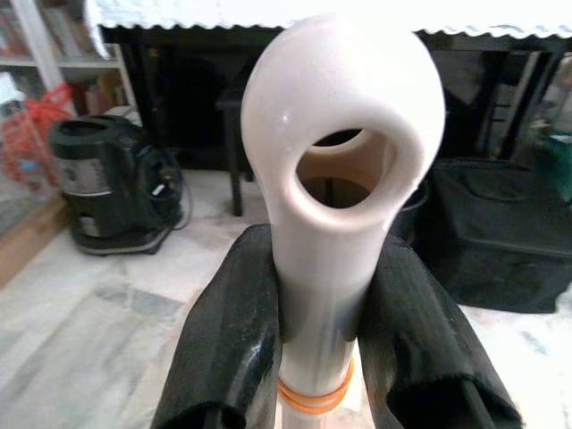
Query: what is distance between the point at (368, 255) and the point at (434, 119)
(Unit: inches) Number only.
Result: 1.0
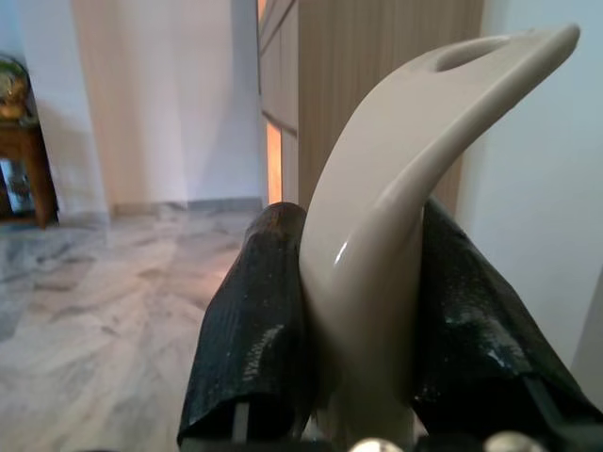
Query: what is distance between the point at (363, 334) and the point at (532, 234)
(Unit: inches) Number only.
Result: 34.8
